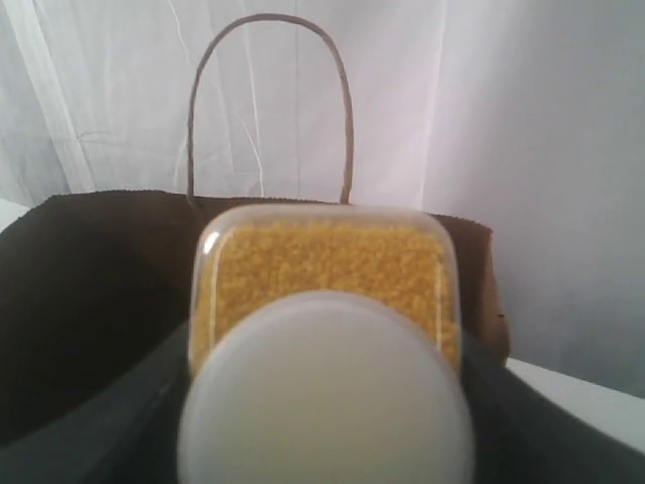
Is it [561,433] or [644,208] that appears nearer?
[561,433]

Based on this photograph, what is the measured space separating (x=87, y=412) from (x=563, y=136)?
0.452 metres

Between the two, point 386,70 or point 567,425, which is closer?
point 567,425

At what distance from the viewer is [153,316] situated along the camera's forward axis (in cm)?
26.0

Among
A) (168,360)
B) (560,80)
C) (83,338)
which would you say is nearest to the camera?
(168,360)

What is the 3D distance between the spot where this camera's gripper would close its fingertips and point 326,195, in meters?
0.497

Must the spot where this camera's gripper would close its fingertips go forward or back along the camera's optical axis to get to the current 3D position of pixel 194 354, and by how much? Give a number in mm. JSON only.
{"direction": "back", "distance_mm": 26}

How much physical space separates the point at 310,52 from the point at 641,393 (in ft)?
1.653

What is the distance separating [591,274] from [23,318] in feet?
1.609

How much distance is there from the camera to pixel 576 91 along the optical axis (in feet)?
1.368

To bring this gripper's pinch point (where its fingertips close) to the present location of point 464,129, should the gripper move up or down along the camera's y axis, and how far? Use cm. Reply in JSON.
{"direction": "up", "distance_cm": 11.9}

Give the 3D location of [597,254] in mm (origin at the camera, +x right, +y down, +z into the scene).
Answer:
(267, 33, 486)

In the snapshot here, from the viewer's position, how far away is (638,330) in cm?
51.2

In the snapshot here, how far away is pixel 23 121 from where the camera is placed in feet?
2.639

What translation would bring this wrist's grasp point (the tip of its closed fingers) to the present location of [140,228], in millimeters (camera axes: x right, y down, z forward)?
(-87, -28, 121)

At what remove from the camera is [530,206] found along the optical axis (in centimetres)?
48.7

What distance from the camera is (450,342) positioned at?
9.7 cm

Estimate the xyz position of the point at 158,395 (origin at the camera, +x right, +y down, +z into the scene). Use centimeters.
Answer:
(-2.7, 2.9, 8.2)

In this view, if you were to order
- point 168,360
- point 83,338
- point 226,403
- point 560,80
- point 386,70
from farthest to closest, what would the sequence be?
point 386,70, point 560,80, point 83,338, point 168,360, point 226,403

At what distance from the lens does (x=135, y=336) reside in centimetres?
25.3

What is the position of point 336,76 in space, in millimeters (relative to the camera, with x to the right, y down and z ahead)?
(16, -152, 522)

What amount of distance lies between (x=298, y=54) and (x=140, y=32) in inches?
8.49

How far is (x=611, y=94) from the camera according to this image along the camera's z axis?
1.338 ft

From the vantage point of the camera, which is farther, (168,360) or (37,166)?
(37,166)

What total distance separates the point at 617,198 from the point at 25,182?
35.80 inches

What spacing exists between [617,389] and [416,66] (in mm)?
404

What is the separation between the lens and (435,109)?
1.572 feet
